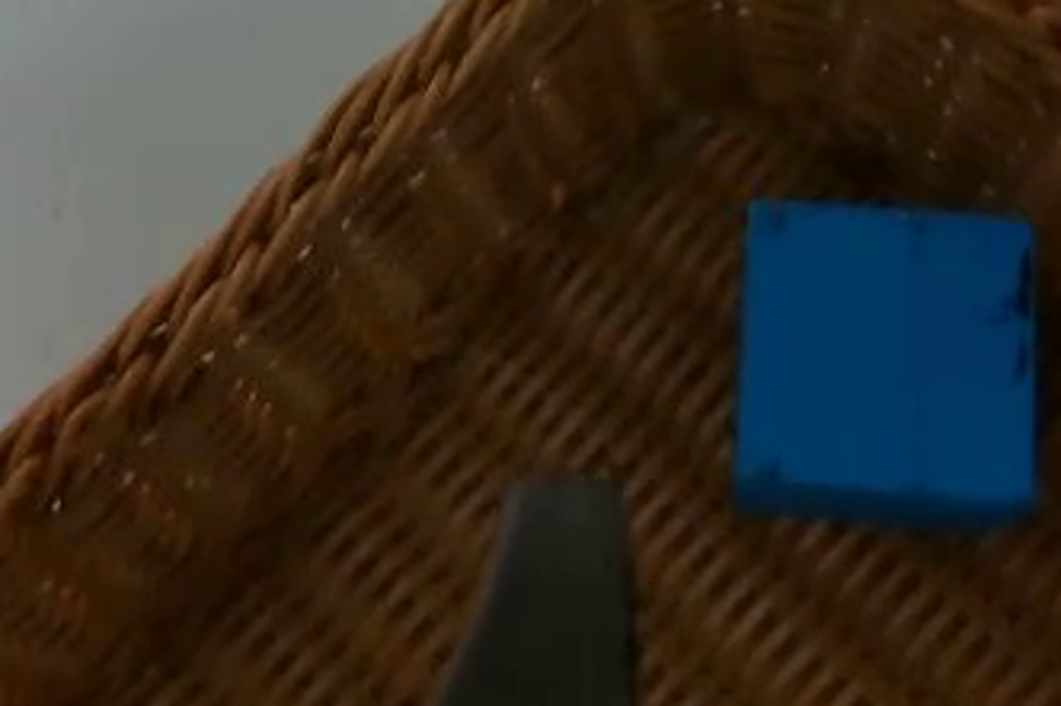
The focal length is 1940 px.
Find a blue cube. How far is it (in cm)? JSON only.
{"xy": [886, 321], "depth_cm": 33.5}
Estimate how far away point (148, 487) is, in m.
0.360
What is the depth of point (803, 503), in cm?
35.1
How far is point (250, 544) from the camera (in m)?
0.383
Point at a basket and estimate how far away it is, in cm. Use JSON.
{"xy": [202, 570], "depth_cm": 38.1}
